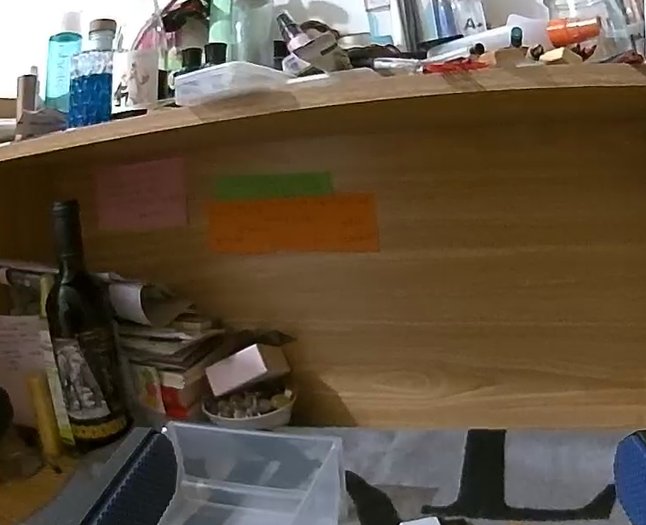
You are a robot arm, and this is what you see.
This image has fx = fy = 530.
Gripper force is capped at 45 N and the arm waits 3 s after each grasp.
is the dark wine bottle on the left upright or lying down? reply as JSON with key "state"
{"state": "upright"}
Give the depth of the wine bottle located at [78, 338] relative to the camera. Give it in cm.
I'd say 47.6 centimeters.
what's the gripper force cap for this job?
45 N
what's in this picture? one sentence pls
A wooden shelf crowded with bottles and small items sits above a surface with a dark wine bottle, a stack of books and papers, a bowl with a box on it, and a clear plastic container, with colored paper notes on the wood panel behind.
